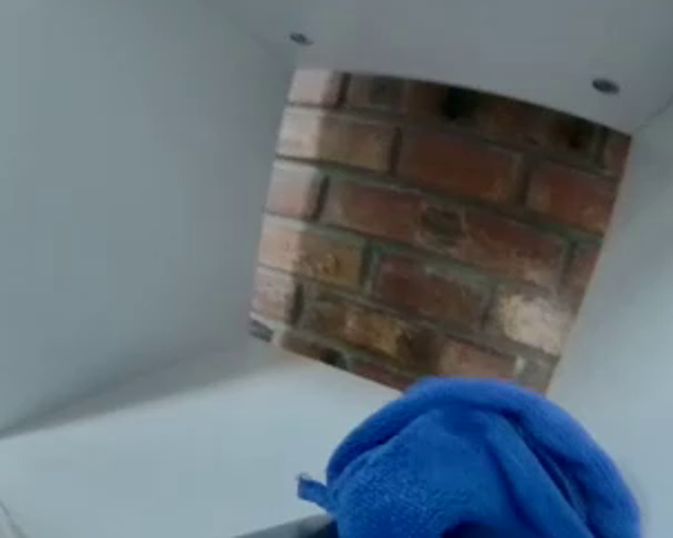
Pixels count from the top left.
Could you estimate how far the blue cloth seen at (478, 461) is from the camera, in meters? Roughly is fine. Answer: 0.08 meters
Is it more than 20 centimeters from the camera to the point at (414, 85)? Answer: yep
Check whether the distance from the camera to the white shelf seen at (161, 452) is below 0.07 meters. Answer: nope
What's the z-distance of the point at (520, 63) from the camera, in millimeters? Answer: 165 millimeters
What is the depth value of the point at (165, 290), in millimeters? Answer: 222 millimeters
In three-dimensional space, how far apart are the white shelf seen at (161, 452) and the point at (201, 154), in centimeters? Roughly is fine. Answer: 18 centimeters
